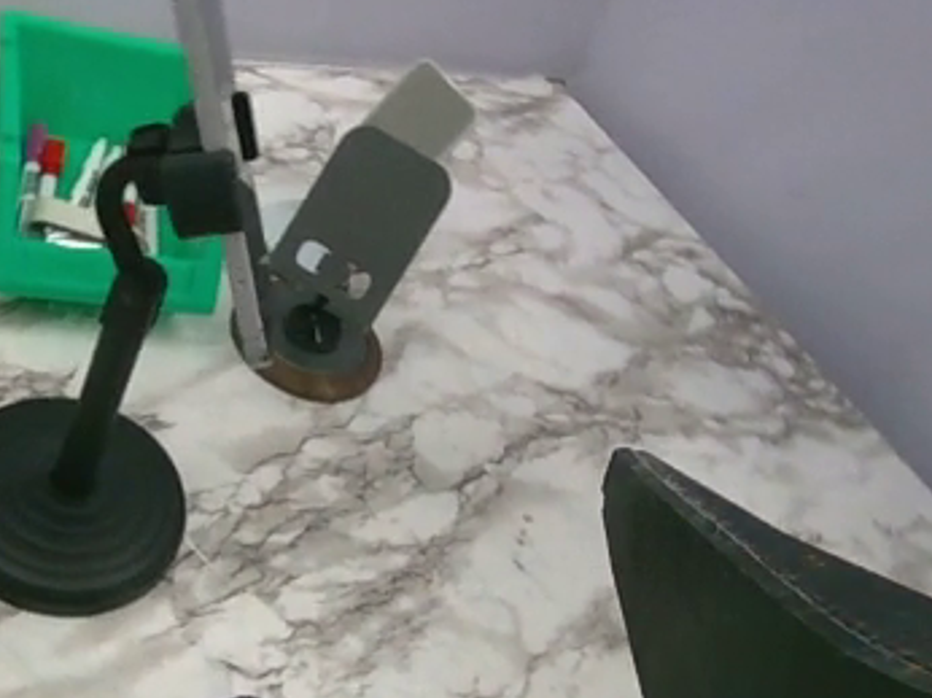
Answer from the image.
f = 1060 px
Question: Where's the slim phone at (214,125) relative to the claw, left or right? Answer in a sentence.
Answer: I'm going with left.

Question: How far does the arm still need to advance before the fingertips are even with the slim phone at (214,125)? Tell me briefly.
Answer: About 0.171 meters.

